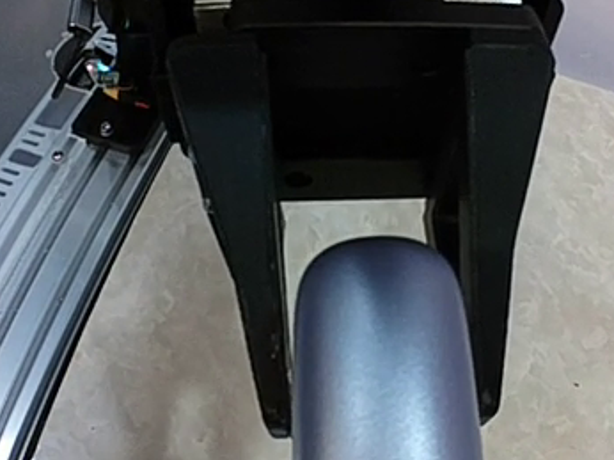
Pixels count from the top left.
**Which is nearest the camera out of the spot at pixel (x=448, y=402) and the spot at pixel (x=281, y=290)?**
The closer one is the spot at pixel (x=448, y=402).

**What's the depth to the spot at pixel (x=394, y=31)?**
121 millimeters.

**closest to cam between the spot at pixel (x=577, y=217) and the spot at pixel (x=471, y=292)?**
Pretty sure it's the spot at pixel (x=471, y=292).

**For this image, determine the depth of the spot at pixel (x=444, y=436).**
Roughly 73 millimeters.

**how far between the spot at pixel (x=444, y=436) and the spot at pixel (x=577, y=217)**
476 millimeters or so.

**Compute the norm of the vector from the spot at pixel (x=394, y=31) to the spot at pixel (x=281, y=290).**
Straight line: 58 millimeters.

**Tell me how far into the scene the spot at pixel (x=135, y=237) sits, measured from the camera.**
Approximately 444 millimeters.

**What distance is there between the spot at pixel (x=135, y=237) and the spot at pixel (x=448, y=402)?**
About 396 millimeters, straight-line.

